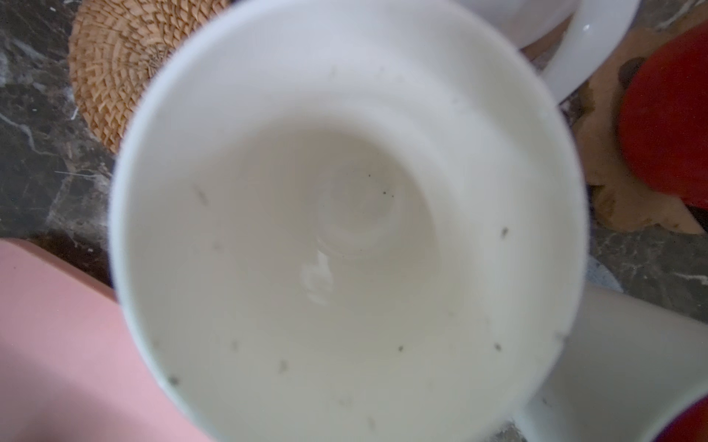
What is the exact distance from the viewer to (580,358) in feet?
0.314

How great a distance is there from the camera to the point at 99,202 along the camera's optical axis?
154 millimetres

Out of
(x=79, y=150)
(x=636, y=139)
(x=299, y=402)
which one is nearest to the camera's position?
(x=299, y=402)

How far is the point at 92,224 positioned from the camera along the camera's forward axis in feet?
0.509

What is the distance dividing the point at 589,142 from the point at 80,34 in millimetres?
295

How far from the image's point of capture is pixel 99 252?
15.7 centimetres

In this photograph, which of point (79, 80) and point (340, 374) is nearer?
point (340, 374)

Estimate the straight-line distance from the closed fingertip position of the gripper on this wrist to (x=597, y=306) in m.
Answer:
0.108

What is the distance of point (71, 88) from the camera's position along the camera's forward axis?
5.84 inches

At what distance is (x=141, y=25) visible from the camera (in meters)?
0.140

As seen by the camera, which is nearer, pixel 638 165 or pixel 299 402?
pixel 299 402

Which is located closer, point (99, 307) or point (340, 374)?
point (340, 374)

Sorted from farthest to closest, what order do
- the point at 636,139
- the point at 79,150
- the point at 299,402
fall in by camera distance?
the point at 79,150, the point at 636,139, the point at 299,402

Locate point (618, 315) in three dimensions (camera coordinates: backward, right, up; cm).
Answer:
(-9.9, 10.6, -3.6)

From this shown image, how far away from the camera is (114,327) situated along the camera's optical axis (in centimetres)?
15.8

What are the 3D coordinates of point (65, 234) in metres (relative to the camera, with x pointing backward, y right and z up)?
(-0.156, -0.182, -0.009)

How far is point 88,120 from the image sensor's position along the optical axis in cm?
14.6

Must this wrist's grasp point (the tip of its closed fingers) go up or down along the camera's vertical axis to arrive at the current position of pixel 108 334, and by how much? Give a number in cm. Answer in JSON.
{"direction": "down", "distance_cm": 1.8}

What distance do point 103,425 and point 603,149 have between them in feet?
1.157

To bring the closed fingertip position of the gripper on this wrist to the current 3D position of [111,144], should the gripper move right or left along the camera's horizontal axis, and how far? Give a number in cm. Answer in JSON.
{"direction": "left", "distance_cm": 14.3}

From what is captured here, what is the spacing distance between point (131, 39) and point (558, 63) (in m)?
0.206

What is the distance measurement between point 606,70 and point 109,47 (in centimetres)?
28.0

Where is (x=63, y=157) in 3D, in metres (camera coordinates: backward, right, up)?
(-0.152, -0.178, 0.036)

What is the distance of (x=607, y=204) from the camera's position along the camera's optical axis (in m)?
0.145

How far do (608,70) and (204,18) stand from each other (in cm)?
22.8

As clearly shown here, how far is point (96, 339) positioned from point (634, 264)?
342 mm

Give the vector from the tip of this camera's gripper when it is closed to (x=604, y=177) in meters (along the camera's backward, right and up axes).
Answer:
(-0.049, 0.146, 0.073)
